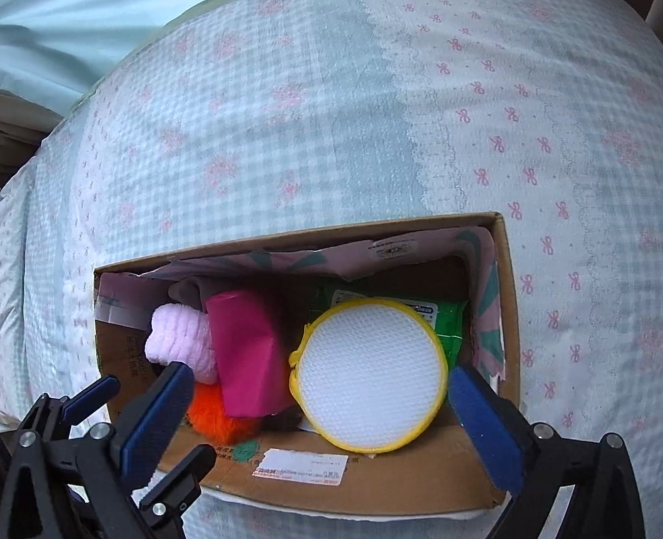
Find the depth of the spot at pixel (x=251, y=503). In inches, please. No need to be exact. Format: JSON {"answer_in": 6}
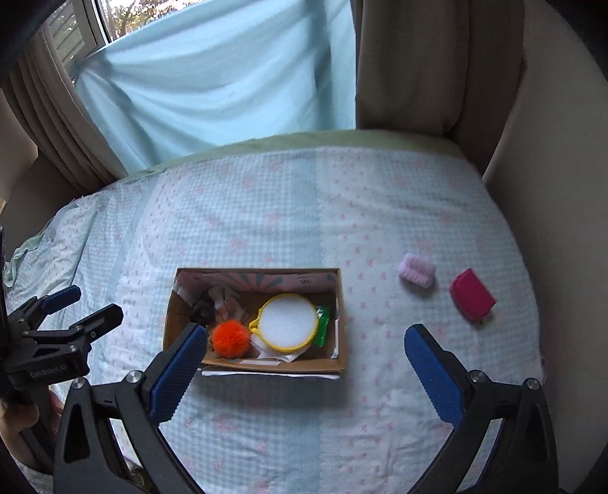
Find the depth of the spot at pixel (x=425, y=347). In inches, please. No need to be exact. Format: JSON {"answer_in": 4}
